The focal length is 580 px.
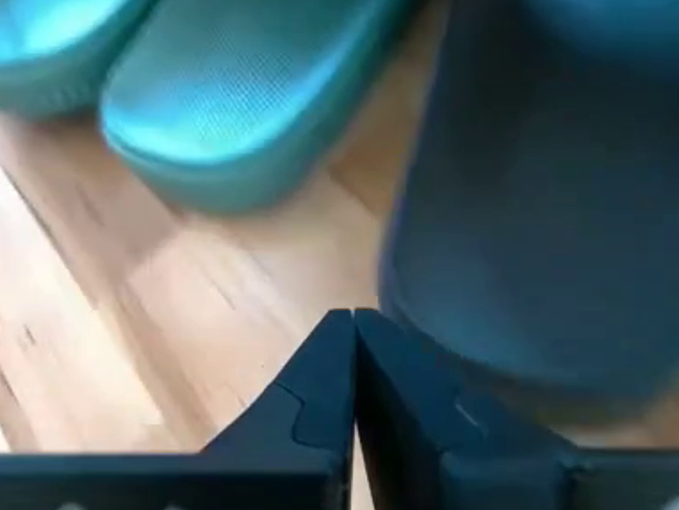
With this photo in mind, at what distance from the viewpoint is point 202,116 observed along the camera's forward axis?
0.603 feet

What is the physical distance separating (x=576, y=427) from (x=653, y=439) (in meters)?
0.02

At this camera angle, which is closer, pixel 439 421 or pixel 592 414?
pixel 439 421

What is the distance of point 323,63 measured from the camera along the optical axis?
0.19 m

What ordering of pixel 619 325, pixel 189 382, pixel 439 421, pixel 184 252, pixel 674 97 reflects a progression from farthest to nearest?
pixel 184 252 → pixel 189 382 → pixel 674 97 → pixel 619 325 → pixel 439 421

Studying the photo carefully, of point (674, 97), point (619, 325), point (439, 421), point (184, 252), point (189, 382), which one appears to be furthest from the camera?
point (184, 252)

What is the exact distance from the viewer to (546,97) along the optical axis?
158 millimetres

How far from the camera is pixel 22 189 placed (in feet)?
0.72

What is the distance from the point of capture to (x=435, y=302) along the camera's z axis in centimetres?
13.6

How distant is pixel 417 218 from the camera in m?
0.15

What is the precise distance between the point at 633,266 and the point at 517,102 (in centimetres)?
5.4

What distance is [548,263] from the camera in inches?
5.36

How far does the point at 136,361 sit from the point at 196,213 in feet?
0.18

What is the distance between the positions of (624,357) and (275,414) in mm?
88

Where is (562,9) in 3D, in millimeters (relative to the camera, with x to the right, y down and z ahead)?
(64, -71, 168)

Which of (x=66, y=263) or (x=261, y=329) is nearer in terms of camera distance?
(x=261, y=329)

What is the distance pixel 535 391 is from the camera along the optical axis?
12.7cm

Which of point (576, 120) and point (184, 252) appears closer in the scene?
point (576, 120)

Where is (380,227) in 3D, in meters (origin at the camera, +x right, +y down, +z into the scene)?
(0.013, -0.009, 0.185)

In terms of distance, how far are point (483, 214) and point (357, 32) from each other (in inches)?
3.33

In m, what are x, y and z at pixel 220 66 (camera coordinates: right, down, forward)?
(-0.041, -0.065, 0.195)

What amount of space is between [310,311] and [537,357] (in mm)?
71

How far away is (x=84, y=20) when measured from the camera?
8.16 inches
